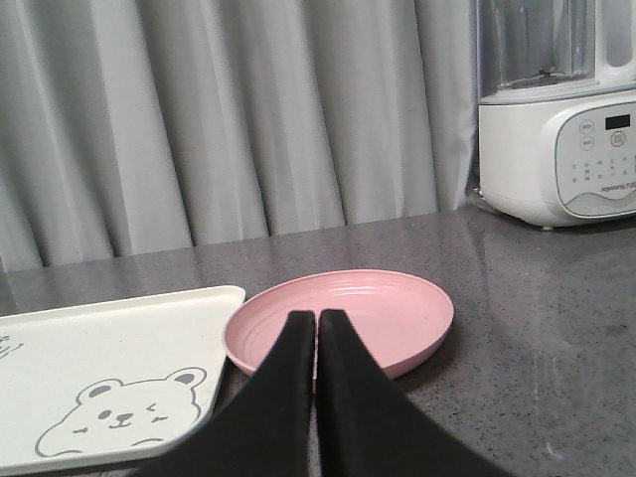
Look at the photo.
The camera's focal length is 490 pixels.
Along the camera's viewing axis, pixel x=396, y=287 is 48.6 centimetres out.
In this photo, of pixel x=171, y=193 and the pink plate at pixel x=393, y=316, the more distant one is pixel x=171, y=193.
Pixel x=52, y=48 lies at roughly 73.8 centimetres from the camera.
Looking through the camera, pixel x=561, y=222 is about 62.2 centimetres away.
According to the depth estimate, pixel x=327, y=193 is 80.3 centimetres from the camera.
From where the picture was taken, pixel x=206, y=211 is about 82.3 centimetres away.
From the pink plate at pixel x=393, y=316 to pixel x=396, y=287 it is 4.3 centimetres.
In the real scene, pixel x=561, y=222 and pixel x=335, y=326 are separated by 59.9 centimetres, point to point.
